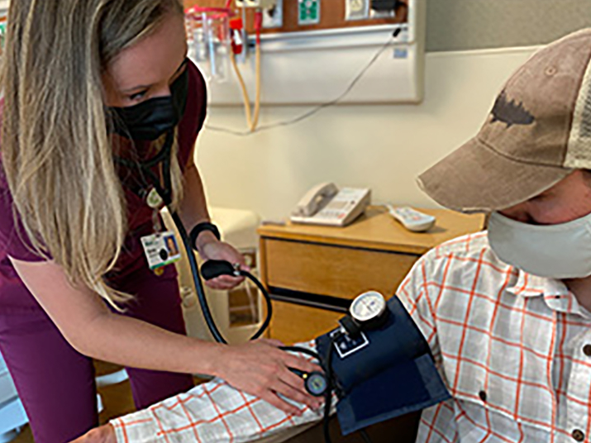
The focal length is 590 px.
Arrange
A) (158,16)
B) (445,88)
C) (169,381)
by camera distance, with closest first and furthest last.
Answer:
1. (158,16)
2. (169,381)
3. (445,88)

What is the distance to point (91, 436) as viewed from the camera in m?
0.78

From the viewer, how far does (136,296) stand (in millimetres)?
1159

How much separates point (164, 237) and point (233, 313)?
143 cm

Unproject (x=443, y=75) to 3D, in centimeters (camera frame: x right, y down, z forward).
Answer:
(51, -50, 204)

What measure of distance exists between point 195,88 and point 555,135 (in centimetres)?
74

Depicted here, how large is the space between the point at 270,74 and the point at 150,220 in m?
1.27

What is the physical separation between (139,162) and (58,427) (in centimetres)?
53

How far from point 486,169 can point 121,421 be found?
1.95ft

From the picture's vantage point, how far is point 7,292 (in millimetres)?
1043

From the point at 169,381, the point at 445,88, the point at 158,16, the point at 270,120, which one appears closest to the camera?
the point at 158,16

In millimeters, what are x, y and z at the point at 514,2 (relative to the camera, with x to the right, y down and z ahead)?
(692, -691, 1881)

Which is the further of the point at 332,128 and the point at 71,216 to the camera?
the point at 332,128

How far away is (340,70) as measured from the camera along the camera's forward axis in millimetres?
2152

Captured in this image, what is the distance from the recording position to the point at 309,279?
75.4 inches

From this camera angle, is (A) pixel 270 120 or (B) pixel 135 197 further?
(A) pixel 270 120

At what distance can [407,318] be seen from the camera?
971 millimetres

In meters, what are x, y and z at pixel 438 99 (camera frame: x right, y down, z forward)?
(0.50, -0.43, 2.07)

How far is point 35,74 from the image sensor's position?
0.79 meters

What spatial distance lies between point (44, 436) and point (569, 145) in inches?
40.2

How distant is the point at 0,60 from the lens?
84 cm

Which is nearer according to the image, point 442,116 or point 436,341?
point 436,341

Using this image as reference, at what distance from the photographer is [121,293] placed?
105 centimetres
